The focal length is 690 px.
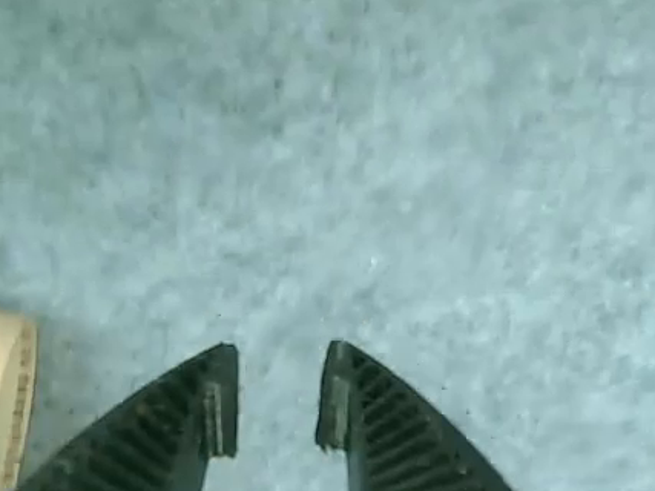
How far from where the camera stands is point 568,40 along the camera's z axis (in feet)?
0.531

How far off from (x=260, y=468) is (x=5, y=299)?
8.9 centimetres

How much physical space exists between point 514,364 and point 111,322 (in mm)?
111

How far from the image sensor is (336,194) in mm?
174

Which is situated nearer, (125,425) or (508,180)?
(125,425)

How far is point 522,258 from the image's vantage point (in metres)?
0.183

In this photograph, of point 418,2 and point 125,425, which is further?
point 418,2

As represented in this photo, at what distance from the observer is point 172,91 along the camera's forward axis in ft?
0.535

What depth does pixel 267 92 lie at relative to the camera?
0.164 meters

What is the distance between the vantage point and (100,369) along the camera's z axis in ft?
0.636

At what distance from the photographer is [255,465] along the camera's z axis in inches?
8.20

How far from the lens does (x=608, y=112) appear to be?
16.8cm

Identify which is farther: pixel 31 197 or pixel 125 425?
pixel 31 197

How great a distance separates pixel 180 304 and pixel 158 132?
48mm

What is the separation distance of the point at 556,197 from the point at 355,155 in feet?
0.164

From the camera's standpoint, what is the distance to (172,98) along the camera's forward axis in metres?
0.164

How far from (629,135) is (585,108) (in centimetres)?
1.3

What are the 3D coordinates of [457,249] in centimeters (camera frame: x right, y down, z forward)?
(3.3, 0.1, 18.1)

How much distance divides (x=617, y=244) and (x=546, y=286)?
19 millimetres

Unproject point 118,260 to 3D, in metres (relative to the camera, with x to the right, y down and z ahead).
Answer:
(-0.055, 0.004, 0.180)

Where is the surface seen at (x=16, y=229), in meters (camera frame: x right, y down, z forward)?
(-0.081, -0.004, 0.176)
